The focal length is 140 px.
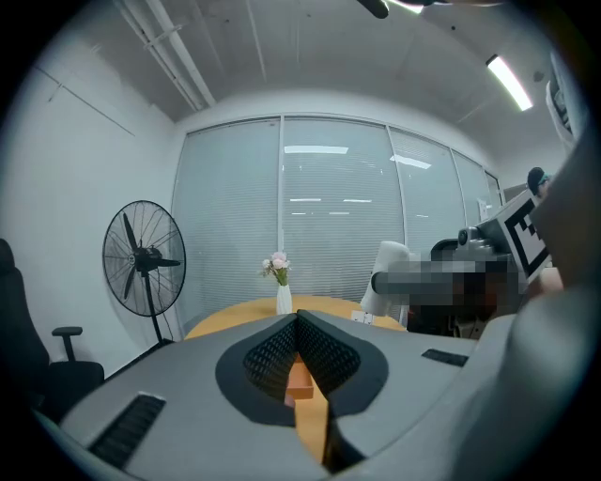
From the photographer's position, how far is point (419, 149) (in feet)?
3.835

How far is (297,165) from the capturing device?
1.129 meters

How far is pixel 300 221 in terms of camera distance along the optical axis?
1.110 meters

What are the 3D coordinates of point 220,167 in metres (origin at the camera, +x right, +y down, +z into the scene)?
(-0.745, -0.669, 1.127)

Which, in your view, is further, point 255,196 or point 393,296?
point 255,196

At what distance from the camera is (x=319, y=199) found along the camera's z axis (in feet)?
3.669

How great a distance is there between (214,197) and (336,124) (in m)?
1.356

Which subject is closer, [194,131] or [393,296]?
[393,296]

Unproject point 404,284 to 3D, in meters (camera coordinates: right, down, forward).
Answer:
(0.094, 0.040, 0.110)

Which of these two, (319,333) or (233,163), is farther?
(233,163)

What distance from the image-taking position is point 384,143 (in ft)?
3.785

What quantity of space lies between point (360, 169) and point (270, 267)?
3.681ft

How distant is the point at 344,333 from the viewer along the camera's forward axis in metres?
0.064

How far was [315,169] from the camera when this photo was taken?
1129 millimetres

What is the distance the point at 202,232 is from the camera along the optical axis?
1.102 meters

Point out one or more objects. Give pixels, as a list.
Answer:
- box [300, 380]

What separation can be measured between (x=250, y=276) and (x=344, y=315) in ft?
2.491

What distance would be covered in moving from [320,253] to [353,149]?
3.277 ft
